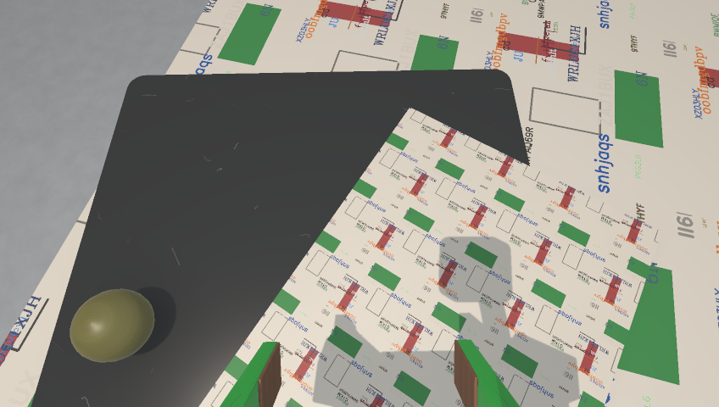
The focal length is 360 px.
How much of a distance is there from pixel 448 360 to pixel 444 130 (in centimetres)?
17.6

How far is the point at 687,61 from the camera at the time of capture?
12.68 inches

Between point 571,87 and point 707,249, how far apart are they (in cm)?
16.0

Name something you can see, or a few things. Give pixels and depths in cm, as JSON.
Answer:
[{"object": "ball", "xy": [112, 326], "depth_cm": 20.1}]

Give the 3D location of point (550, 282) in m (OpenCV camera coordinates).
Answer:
(0.132, 0.055, 0.246)

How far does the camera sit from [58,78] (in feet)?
4.328

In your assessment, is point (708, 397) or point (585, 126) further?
point (585, 126)

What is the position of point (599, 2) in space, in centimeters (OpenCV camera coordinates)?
(23.7, -19.9, 35.2)

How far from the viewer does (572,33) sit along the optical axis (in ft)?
1.105

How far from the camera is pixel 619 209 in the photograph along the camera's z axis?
26.8 cm

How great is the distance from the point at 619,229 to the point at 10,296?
1.428m

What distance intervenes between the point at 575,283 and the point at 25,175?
1.553 m

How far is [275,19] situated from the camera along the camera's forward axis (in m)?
0.350

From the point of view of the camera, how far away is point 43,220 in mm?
1103

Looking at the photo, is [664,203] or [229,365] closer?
[229,365]

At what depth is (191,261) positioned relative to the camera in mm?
256

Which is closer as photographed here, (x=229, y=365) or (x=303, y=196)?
(x=229, y=365)

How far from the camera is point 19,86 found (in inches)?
51.49
